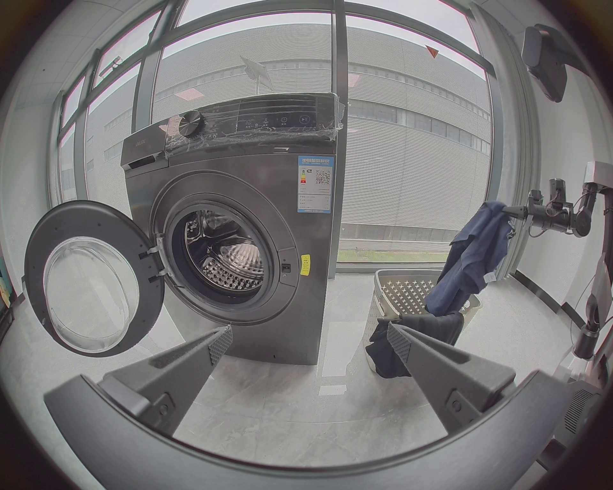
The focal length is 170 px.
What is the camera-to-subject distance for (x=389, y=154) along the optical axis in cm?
95.0

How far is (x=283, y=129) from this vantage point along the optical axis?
0.258 meters

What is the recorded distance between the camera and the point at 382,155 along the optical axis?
955 mm

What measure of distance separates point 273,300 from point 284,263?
0.120 metres

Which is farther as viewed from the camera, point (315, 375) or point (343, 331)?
point (343, 331)

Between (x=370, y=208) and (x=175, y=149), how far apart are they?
1.107 m

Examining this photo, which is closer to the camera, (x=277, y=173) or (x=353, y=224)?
(x=277, y=173)

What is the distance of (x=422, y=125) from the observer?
2.771ft

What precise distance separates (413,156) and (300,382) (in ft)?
4.693

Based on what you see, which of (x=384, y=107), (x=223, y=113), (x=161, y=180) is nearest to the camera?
(x=223, y=113)

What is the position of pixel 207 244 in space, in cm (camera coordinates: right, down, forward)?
(-44.0, -0.1, 67.5)

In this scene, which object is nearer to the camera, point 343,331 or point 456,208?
point 343,331

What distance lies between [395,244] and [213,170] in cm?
128.4

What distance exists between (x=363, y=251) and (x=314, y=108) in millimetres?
1114

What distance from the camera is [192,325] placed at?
513 mm

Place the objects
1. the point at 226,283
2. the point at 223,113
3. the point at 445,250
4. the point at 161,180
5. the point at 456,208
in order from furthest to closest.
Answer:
1. the point at 445,250
2. the point at 456,208
3. the point at 226,283
4. the point at 161,180
5. the point at 223,113

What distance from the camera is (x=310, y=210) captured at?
1.071ft

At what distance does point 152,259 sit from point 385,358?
723mm

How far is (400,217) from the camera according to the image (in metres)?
1.118

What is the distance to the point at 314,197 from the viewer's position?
31.6cm

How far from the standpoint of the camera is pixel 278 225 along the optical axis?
34.6cm

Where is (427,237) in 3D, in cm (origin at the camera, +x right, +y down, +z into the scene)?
(99.9, -5.8, 118.4)

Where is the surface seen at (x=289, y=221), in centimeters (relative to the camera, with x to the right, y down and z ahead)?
(-3.3, -4.8, 33.7)
